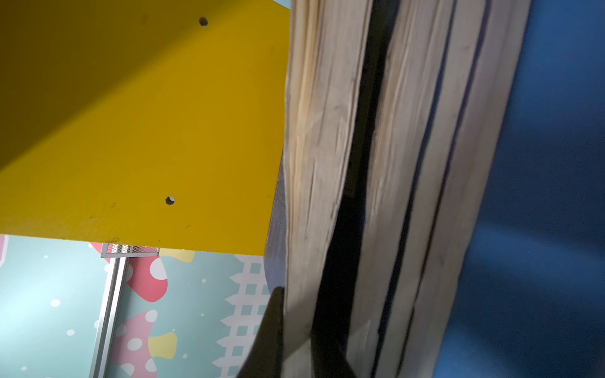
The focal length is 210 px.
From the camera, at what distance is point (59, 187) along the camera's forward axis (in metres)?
0.14

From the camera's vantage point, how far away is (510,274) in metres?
0.07

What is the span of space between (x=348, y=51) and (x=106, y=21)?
0.570ft

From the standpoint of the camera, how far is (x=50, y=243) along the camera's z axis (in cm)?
46.2

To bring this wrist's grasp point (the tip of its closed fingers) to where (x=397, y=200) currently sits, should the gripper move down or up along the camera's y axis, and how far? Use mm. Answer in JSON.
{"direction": "up", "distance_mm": 45}

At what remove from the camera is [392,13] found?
0.213 feet

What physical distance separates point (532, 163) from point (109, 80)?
22.9 centimetres

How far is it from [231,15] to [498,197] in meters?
0.20

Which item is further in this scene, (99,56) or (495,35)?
(99,56)

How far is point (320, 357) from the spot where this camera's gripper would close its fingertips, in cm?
3.7

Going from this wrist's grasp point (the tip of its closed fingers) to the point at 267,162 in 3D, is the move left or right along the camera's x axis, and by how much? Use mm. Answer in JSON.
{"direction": "left", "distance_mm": 27}

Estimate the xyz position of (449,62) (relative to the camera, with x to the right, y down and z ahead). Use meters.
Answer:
(0.050, -0.037, 0.070)

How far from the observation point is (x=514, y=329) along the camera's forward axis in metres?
0.07

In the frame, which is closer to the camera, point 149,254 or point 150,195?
point 150,195

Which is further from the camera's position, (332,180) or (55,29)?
(55,29)

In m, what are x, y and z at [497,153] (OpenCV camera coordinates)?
(0.078, -0.011, 0.082)

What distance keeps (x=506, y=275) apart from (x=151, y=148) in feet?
0.68

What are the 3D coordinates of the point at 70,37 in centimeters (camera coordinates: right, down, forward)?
(-14.5, -8.7, 13.4)

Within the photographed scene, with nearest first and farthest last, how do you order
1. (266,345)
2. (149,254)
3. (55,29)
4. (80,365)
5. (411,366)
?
(266,345)
(411,366)
(55,29)
(149,254)
(80,365)

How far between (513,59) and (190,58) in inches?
7.30

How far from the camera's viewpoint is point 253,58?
0.570 feet

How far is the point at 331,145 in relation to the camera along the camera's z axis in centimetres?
6.5

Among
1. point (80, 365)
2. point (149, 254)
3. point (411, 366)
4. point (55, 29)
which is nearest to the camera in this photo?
point (411, 366)

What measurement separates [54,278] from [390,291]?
0.71m

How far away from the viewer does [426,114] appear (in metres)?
0.07

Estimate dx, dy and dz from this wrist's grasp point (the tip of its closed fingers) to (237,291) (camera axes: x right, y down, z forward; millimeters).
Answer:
(-175, 243, 522)

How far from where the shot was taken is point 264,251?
0.20 metres
